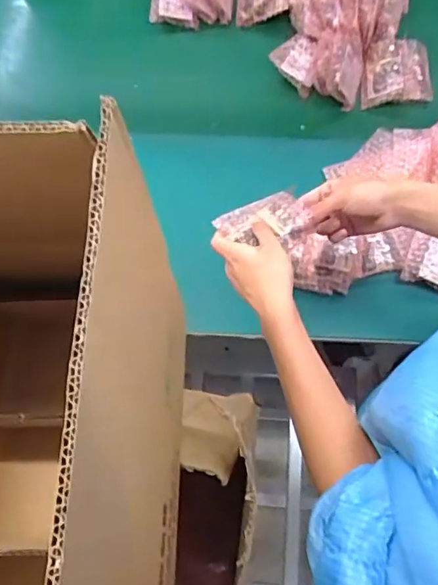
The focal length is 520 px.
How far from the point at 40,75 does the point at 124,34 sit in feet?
0.603

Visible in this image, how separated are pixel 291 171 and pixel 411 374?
1.940 feet

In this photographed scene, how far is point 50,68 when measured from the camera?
1.054 metres

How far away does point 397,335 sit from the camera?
2.594 feet

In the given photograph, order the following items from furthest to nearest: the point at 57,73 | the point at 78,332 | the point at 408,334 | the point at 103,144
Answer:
the point at 57,73, the point at 408,334, the point at 103,144, the point at 78,332

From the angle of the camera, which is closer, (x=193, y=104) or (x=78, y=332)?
(x=78, y=332)

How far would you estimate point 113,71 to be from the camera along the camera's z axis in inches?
40.87

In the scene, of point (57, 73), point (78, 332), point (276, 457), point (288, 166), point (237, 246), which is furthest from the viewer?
point (276, 457)

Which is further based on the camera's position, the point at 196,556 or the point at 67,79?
the point at 67,79

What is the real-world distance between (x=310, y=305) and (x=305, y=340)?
27.3 cm

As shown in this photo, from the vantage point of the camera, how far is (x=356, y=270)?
2.592ft

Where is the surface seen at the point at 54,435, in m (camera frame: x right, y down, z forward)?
(-0.167, 0.146, 0.530)

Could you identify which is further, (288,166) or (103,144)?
(288,166)

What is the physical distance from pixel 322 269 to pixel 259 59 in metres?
0.450

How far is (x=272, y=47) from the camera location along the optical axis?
3.196ft

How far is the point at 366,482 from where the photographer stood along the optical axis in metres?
0.395

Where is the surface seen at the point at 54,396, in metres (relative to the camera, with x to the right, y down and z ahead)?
(-0.174, 0.111, 0.555)

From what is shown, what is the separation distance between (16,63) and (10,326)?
721 millimetres

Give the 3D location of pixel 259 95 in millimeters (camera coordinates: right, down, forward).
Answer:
(74, -359, 975)

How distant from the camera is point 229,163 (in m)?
0.918

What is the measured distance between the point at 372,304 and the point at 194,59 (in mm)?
578

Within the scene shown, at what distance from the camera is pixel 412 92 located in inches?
36.81

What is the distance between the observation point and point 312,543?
0.417 meters
